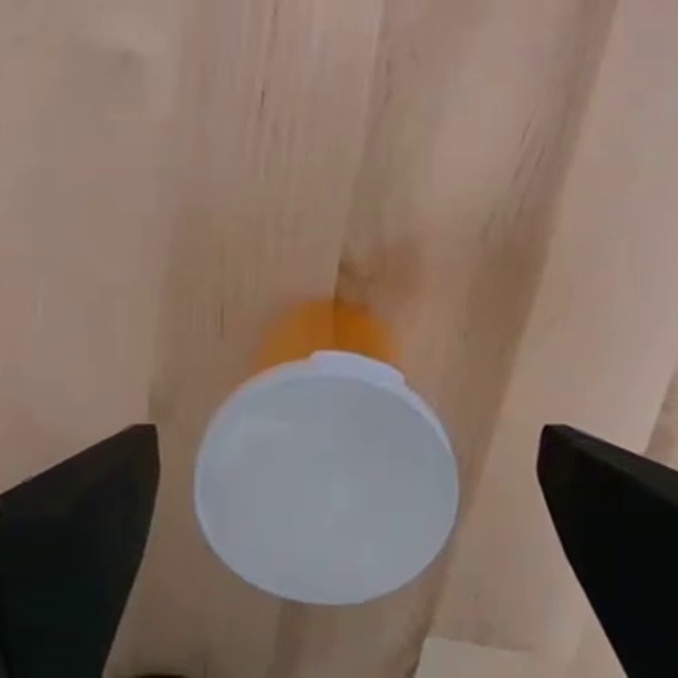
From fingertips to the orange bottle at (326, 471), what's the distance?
Estimated at 1.2cm.
